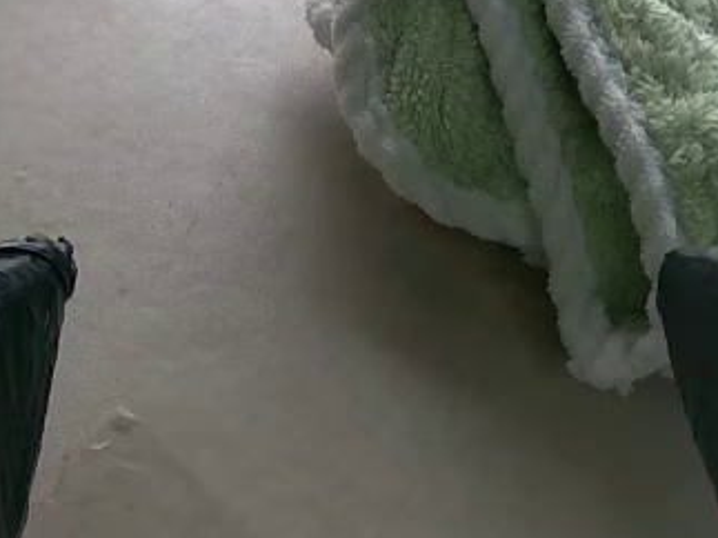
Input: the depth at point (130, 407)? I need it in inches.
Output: 5.8 in
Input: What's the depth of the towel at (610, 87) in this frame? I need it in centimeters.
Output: 17.0 cm
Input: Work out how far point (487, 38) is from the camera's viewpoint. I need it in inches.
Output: 7.2 in
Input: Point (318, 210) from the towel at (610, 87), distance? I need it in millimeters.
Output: 63 mm
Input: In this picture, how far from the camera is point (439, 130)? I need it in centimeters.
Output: 18.1 cm
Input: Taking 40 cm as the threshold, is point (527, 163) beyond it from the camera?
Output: no
